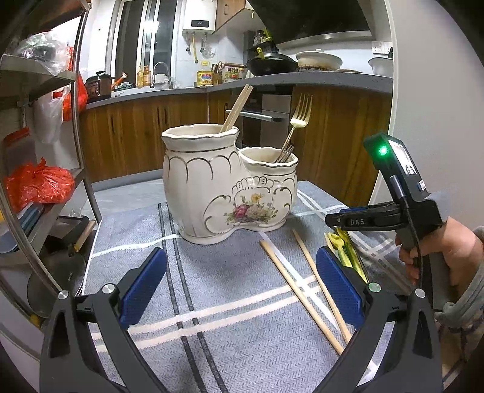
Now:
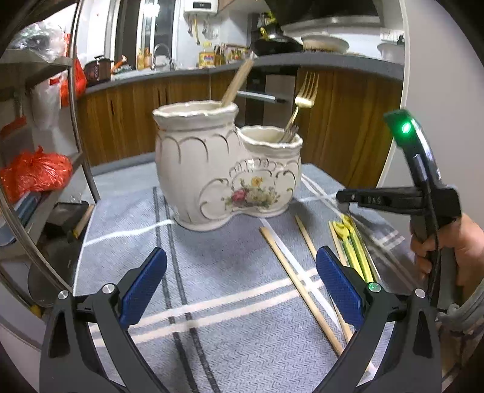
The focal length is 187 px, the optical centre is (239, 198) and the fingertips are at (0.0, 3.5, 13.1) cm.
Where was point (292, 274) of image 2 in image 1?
[291, 281]
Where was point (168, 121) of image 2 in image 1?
[176, 142]
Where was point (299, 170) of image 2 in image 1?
[294, 187]
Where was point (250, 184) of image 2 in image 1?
[250, 200]
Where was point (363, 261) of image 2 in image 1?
[358, 267]
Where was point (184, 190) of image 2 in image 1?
[190, 206]
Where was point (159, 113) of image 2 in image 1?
[167, 134]
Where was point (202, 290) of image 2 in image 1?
[208, 297]
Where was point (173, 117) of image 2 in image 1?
[180, 138]
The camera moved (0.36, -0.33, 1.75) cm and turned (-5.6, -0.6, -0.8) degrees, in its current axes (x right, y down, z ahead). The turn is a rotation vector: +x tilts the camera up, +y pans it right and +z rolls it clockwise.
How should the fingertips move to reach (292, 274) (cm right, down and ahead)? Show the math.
Same point in image 1: (291, 281)
Lens distortion: too large to triangulate
Depth ≈ 16.5 cm
Right of the camera ≈ 5.1 cm
Down from the camera ≈ 7.3 cm
Offset = (right, down, depth) - fingertips = (5.1, 7.3, 16.5) - (0.0, 3.5, 13.1) = (5.1, 3.8, 3.4) cm
Between the fingers? no
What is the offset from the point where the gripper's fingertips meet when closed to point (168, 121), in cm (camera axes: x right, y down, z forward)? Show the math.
Same point in image 1: (176, 142)
Lens distortion: too large to triangulate
Depth ≈ 13.9 cm
Right of the camera ≈ -5.9 cm
Down from the camera ≈ -6.5 cm
Offset = (right, down, depth) - fingertips = (-5.9, -6.5, 13.9) - (0.0, 3.5, 13.1) = (-5.9, -10.0, 0.8) cm
Between the fingers? no
